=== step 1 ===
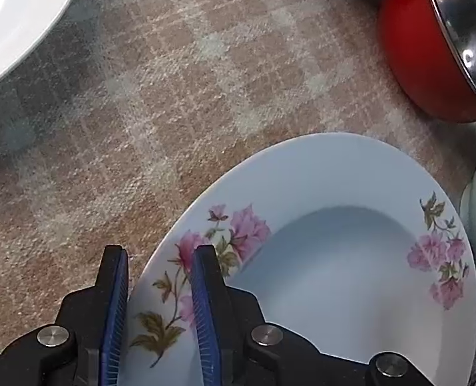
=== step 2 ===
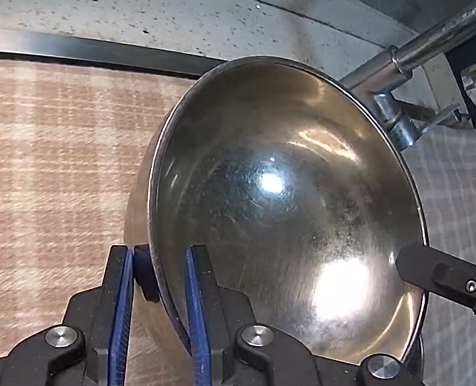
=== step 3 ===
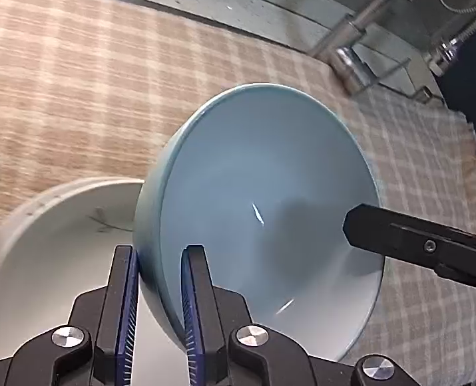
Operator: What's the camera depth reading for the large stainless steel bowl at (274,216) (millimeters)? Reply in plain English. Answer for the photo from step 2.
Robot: The large stainless steel bowl at (274,216) sits about 184 millimeters away.
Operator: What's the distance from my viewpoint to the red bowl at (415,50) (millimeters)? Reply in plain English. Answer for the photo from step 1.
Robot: The red bowl at (415,50) sits about 196 millimeters away.
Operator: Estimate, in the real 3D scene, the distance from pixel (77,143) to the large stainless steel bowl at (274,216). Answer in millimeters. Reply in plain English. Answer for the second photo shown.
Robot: About 115 millimeters.
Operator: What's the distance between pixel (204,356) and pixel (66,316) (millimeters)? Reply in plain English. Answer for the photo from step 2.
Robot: Around 34 millimeters.
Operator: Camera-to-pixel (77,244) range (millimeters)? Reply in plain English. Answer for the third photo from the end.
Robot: Around 141 millimeters.
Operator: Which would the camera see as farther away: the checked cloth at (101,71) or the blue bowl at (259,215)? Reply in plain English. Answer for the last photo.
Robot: The checked cloth is more distant.
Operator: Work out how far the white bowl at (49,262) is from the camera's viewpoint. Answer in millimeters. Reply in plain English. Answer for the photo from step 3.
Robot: Maybe 202 millimeters.
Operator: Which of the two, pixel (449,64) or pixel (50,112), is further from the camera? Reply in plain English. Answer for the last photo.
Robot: The farther one is pixel (449,64).
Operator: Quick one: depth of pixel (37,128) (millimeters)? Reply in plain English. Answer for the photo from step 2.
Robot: It's roughly 201 millimeters from the lens.
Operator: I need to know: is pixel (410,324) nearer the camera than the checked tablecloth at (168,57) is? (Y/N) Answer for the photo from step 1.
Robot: N
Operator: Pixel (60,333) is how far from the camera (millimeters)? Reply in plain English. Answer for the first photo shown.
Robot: That's 74 millimeters.
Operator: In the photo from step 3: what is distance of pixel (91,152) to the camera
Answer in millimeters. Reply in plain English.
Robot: About 280 millimeters.
